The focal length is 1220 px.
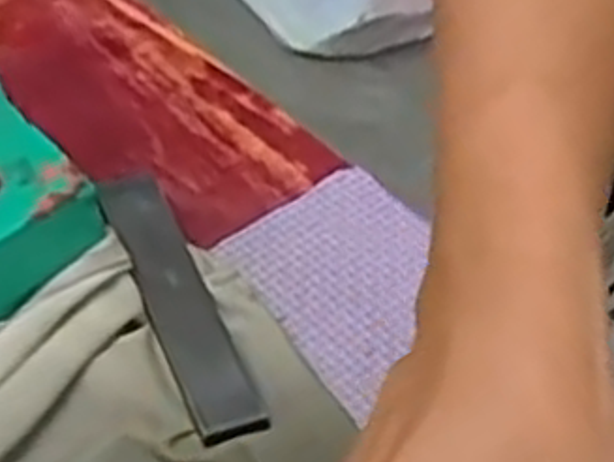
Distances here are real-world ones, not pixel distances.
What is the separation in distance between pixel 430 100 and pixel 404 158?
0.09 metres

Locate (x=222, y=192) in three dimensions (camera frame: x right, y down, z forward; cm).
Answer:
(-2.7, -1.2, 40.6)

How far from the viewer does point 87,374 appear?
325mm

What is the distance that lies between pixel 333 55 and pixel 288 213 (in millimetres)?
1213

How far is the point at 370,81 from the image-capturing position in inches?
62.10

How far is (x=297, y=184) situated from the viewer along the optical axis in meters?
0.41

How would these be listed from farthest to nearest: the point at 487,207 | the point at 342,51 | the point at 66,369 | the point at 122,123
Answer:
the point at 342,51
the point at 122,123
the point at 66,369
the point at 487,207

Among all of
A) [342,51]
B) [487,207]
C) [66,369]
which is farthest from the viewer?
[342,51]

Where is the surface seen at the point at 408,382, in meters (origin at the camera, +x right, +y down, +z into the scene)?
(0.021, 0.032, 0.257)

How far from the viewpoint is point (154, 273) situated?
1.156 ft

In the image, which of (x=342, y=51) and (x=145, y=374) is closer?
(x=145, y=374)

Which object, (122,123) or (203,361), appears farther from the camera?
(122,123)

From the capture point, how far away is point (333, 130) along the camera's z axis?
5.041ft

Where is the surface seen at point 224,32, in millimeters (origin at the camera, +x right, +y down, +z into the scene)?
(-113, -274, 1733)

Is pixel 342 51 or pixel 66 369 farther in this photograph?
pixel 342 51

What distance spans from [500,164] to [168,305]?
4.55 inches

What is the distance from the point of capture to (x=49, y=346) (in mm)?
324

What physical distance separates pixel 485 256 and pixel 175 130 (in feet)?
0.61

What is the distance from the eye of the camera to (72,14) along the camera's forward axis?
46.0cm

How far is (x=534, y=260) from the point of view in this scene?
10.21 inches

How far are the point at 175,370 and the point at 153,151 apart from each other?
0.361 ft

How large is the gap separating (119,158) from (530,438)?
0.22 m

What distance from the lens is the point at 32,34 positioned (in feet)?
1.48
